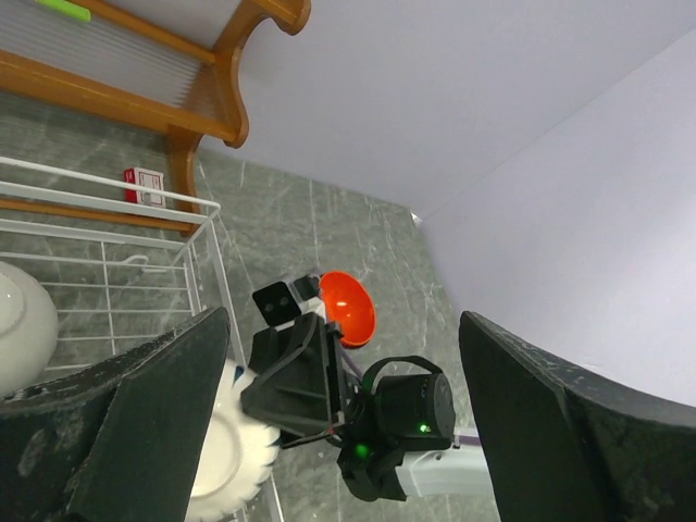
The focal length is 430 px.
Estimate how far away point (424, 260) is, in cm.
98.5
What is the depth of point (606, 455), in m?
0.072
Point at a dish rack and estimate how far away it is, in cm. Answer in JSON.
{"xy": [107, 283], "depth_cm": 45.9}
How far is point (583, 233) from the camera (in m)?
0.829
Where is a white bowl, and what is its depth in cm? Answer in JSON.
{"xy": [27, 310], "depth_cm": 31.3}
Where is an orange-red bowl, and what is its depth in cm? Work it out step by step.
Location: (349, 303)
Edges: (337, 271), (362, 345)
Span in pixels = sqrt((362 - 337)^2 + (345 - 271)^2) = 78 px
Physical span ≈ 11.5 cm
Depth = focal length * physical span / span in pixels = 430 * 11.5 / 78 = 63.4 cm
